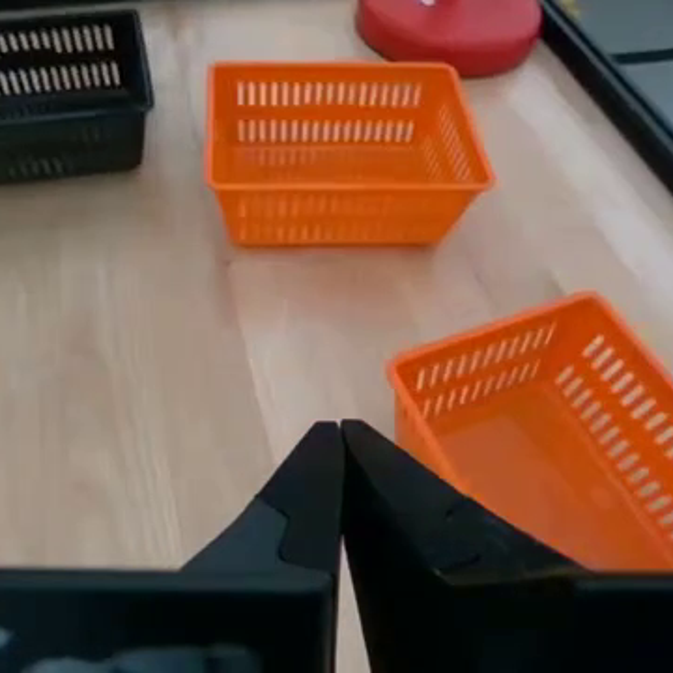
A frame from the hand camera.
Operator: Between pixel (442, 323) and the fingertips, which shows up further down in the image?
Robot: The fingertips
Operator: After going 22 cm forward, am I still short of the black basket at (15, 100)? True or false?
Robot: True
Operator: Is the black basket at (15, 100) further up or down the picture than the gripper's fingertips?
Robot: Up
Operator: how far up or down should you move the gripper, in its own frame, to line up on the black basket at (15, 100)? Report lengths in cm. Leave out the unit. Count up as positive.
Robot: +6.5
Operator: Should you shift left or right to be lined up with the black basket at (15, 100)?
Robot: left
